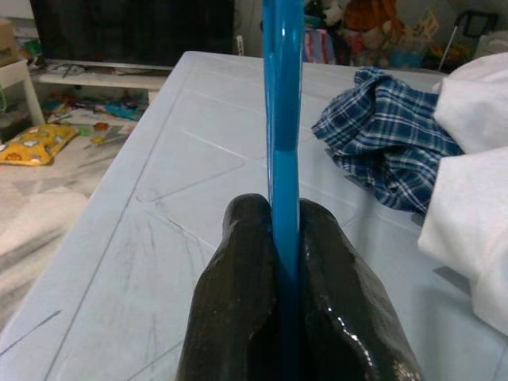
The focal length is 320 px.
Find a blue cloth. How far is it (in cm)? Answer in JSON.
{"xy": [379, 130], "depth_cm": 25.0}
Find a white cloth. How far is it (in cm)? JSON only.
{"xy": [471, 109], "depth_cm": 22.7}
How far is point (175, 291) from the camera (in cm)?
18.1
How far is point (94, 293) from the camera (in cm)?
17.6
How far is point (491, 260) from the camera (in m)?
0.171
